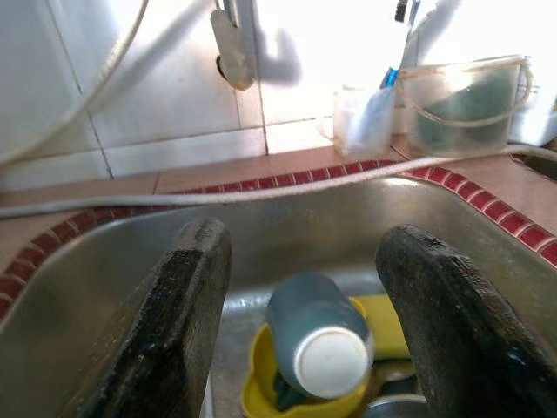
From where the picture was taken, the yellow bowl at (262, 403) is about 279 millimeters away.
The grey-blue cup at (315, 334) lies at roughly 249 millimeters from the camera.
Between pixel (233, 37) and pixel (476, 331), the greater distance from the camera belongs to pixel (233, 37).
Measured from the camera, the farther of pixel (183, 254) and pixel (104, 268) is pixel (104, 268).
